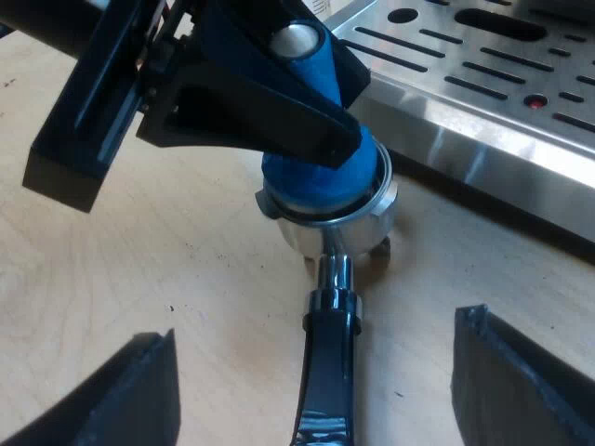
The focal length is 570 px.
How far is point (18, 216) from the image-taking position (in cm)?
38.6

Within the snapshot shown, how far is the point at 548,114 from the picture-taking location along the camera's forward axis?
0.270 meters

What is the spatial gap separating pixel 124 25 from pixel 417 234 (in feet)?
0.639

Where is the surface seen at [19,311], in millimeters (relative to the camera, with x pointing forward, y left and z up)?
(328, 164, -45)

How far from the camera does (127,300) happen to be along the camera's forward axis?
0.318 meters

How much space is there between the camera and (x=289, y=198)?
0.783 ft

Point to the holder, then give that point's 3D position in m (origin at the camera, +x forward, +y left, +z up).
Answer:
(316, 237), at (0.251, -0.005, -0.002)

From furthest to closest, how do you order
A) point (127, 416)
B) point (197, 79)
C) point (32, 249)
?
point (32, 249) → point (197, 79) → point (127, 416)

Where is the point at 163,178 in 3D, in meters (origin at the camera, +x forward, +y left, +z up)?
(0.385, 0.096, 0.037)

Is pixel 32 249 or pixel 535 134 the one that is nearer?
pixel 535 134

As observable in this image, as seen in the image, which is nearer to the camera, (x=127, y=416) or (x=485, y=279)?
(x=127, y=416)

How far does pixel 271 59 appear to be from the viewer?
196 millimetres

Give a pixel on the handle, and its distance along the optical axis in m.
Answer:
(325,372), 0.230 m

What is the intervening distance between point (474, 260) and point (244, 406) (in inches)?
5.32

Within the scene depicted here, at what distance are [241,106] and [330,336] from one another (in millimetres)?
102

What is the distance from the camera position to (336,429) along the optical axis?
217 mm

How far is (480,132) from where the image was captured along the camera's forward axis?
0.277 metres

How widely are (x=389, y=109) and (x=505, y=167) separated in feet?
0.236

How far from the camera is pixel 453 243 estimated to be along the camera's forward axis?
30.1cm
